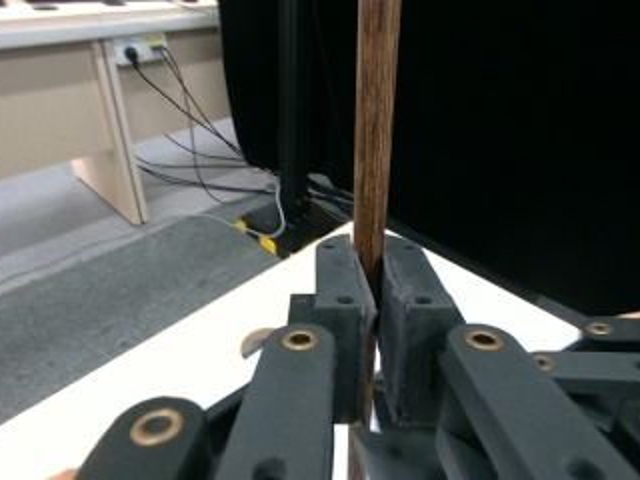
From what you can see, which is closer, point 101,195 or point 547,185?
point 547,185

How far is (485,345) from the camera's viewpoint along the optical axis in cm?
7.1

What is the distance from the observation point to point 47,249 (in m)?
1.566

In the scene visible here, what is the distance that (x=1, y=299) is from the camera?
1350 mm

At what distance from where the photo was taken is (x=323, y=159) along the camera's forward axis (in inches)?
60.45

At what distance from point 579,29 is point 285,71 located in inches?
30.95

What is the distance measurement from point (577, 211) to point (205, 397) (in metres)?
0.989

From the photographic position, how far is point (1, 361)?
45.85 inches

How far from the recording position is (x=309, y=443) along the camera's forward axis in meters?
0.050

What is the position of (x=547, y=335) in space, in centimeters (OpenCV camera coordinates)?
(22.3, 9.3, 41.9)

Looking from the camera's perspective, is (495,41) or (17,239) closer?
(495,41)

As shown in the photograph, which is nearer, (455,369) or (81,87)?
(455,369)

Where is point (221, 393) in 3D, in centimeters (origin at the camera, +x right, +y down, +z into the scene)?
(-7.9, 12.3, 35.1)

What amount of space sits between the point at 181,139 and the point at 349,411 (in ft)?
7.949

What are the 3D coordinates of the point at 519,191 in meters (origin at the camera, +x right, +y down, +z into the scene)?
(0.510, -0.125, 1.096)

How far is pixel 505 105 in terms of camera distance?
103.8 cm

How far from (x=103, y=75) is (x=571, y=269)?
4.765 feet

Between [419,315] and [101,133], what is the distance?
160.9 cm

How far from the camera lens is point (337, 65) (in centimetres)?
129.3

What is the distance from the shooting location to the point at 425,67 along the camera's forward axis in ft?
3.721

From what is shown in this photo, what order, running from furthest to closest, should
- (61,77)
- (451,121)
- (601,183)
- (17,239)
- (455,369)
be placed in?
(17,239)
(61,77)
(451,121)
(601,183)
(455,369)

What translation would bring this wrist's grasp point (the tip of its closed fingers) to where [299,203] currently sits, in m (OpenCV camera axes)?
(-0.089, -0.146, 1.516)

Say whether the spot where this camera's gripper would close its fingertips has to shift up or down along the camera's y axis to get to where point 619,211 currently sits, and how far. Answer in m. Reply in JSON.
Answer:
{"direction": "up", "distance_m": 0.073}

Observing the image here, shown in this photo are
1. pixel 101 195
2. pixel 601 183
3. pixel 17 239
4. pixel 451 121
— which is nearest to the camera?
pixel 601 183

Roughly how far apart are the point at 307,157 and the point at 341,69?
333mm

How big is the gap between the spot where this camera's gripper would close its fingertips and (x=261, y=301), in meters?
0.370

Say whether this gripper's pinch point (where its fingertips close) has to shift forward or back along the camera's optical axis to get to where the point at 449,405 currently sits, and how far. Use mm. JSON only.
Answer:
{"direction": "back", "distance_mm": 41}
